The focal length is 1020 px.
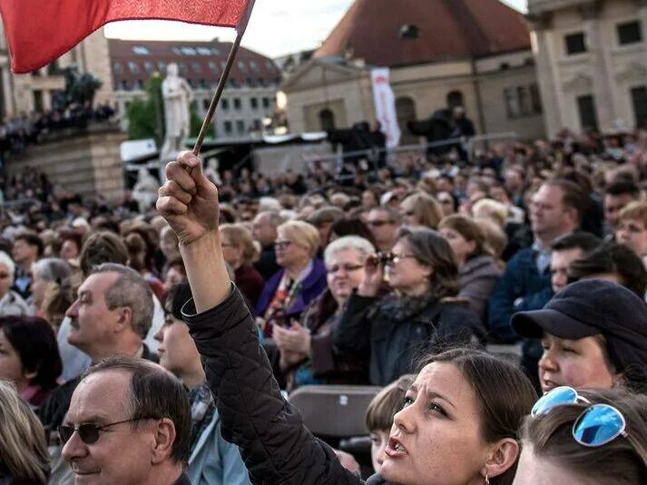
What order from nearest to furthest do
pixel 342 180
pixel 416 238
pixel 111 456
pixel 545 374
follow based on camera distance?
pixel 111 456
pixel 545 374
pixel 416 238
pixel 342 180

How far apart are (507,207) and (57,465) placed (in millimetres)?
7547

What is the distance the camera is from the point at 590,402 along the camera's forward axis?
2.38 meters

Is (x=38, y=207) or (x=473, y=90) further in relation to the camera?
(x=473, y=90)

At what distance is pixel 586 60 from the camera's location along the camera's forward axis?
200 ft

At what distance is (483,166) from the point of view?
23.5 meters

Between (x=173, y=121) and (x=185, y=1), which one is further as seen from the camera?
(x=173, y=121)

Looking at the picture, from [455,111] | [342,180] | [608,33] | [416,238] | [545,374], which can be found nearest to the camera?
[545,374]

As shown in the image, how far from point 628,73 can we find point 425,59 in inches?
580

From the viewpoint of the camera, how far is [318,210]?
972 centimetres

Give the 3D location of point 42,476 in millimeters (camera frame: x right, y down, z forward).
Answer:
(-974, 810, 3484)

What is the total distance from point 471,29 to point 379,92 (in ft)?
123

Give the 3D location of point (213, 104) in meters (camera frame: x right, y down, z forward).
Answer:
(-0.33, -0.41, 2.98)

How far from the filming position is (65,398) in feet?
15.4

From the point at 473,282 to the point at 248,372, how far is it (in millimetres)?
3873

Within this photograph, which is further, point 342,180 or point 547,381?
point 342,180

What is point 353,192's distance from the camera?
14690 millimetres

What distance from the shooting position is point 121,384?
3.22 m

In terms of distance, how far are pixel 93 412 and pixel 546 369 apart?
5.29 feet

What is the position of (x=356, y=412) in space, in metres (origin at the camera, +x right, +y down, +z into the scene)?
(0.14, 0.78, 4.76)

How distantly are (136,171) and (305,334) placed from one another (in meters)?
29.9

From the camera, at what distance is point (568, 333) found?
3655 mm

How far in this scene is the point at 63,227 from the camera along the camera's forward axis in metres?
12.0
